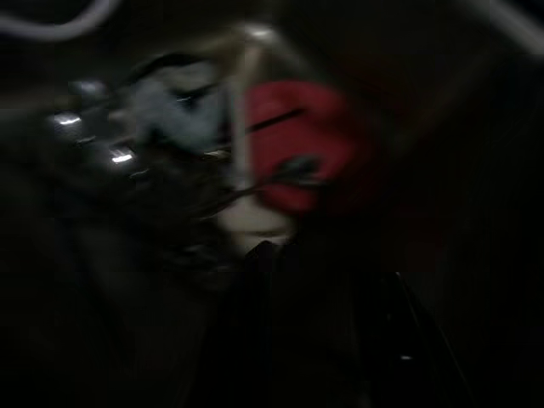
Can you tell how far the spot at x=261, y=34 is from the camera, in centimetres? 47.7
Figure out whether the spot at x=526, y=59 or the spot at x=318, y=62 is nearer the camera. spot at x=526, y=59
What is the depth value of the spot at x=222, y=145, in centimetres? 37.1
Could you tell me how far apart the spot at x=279, y=91 and the spot at x=222, y=145 really are, in centimetres? 12.3
Given the spot at x=185, y=146 and the spot at x=279, y=91, return the one farther from the camera. spot at x=279, y=91
